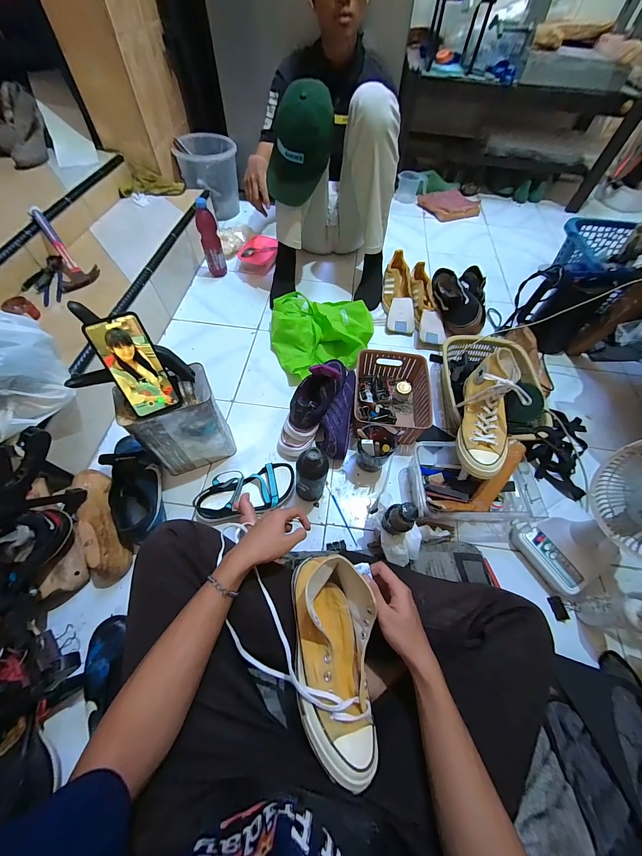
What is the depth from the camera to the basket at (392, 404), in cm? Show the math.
Edge pixels: (399, 352), (399, 445)
Real size parallel to the image plane ≈ 25.3 cm
Apparent size = 445 − 352 = 93 px
Focal length ≈ 300 px
Depth = focal length × real size ÷ apparent size = 300 × 25.3 ÷ 93 = 81.6 cm
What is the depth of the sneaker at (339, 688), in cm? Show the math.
Edge pixels: (333, 554), (342, 788)
Real size parallel to the image plane ≈ 32.9 cm
Apparent size = √((342 − 333)² + (788 − 554)²) = 234 px
Depth = focal length × real size ÷ apparent size = 300 × 32.9 ÷ 234 = 42.2 cm
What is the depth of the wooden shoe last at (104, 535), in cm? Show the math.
Edge pixels: (83, 471), (116, 583)
Real size parallel to the image plane ≈ 24.7 cm
Apparent size = √((116 − 83)² + (583 − 471)²) = 117 px
Depth = focal length × real size ÷ apparent size = 300 × 24.7 ÷ 117 = 63.3 cm
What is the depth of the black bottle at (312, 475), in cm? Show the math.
Edge pixels: (316, 447), (305, 501)
Real size parallel to the image plane ≈ 11.8 cm
Apparent size = √((316 − 305)² + (501 − 447)²) = 55 px
Depth = focal length × real size ÷ apparent size = 300 × 11.8 ÷ 55 = 64.4 cm
